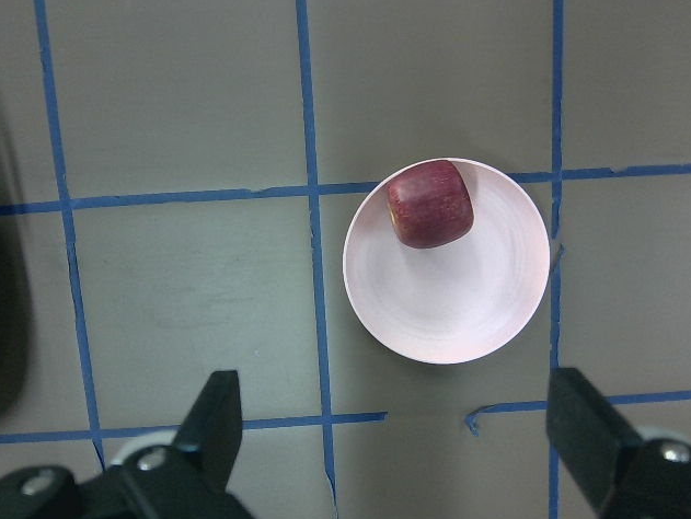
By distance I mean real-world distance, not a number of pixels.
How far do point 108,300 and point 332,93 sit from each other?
29.9cm

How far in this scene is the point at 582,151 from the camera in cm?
49.6

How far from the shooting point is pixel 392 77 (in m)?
0.48

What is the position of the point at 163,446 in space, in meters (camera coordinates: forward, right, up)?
(0.107, -0.038, -0.039)

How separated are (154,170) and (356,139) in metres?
0.20

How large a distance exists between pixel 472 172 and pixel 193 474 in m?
0.43

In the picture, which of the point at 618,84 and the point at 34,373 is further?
the point at 34,373

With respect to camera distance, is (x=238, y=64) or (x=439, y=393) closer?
(x=238, y=64)

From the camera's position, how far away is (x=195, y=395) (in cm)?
52.8

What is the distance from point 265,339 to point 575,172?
350 millimetres

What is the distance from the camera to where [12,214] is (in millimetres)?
499

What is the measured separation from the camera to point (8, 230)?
19.70 inches

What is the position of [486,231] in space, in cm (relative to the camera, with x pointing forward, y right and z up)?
(50.1, 13.9, 2.7)

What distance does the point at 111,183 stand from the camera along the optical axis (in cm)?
49.6

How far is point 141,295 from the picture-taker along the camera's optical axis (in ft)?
1.68

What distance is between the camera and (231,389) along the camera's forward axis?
13.5cm

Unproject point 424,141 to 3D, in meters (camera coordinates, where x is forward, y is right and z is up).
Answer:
(0.493, 0.076, 0.114)

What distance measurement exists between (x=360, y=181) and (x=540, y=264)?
0.19m

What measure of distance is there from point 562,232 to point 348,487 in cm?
34.6

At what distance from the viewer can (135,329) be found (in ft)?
1.70

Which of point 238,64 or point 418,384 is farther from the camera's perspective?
point 418,384
